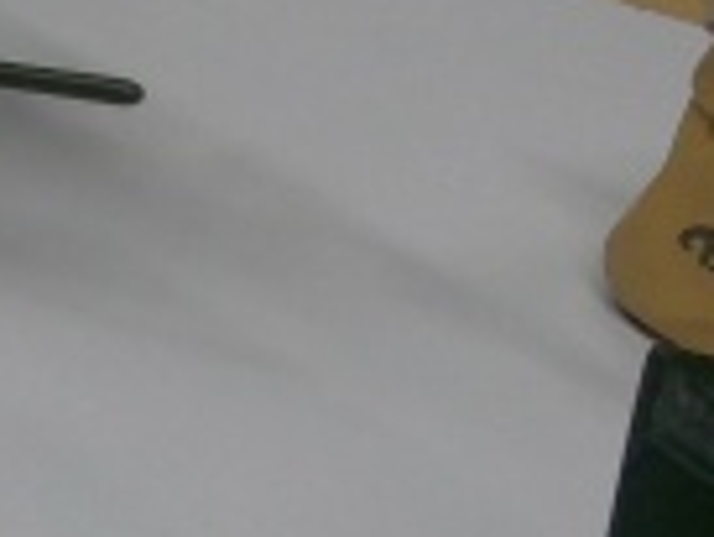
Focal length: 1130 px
> Where along the depth axis is point (612, 237), counting from the camera? Round it.
0.32 meters
> Which one is less deep in the scene, point (700, 336) or point (127, 23)?
point (700, 336)
> Any idea how far point (612, 237) is from point (336, 44)? Round it.
0.17 meters
> Camera-to-point (330, 351) range? Round it.
0.30 meters
> Say how much deeper point (336, 44) sits than point (456, 492). Round it.
0.19 meters
> Report the depth value at point (54, 112). Round it.
0.39 meters
> how far away is point (127, 23) from point (330, 351)
Round it.
0.21 meters
